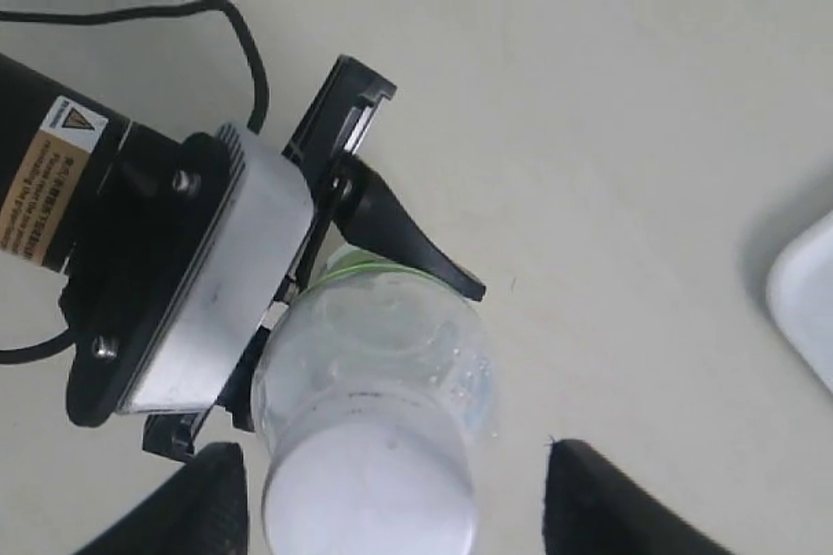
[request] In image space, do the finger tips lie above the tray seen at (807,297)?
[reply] no
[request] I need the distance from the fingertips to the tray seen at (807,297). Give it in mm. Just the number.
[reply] 306
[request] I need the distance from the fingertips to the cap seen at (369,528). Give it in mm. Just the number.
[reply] 8
